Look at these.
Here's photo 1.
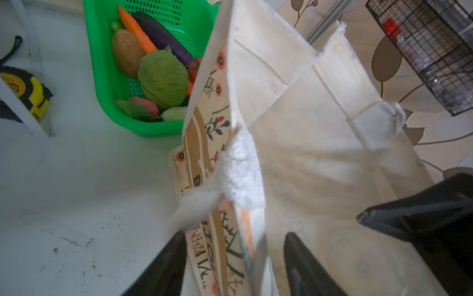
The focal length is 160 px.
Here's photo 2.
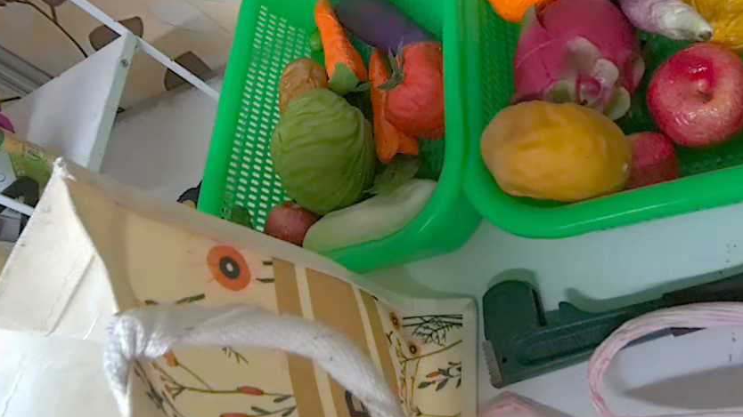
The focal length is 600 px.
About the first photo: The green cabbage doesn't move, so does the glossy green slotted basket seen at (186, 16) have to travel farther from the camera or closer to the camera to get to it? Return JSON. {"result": "closer"}
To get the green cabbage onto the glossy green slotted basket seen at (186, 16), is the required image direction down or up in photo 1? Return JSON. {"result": "up"}
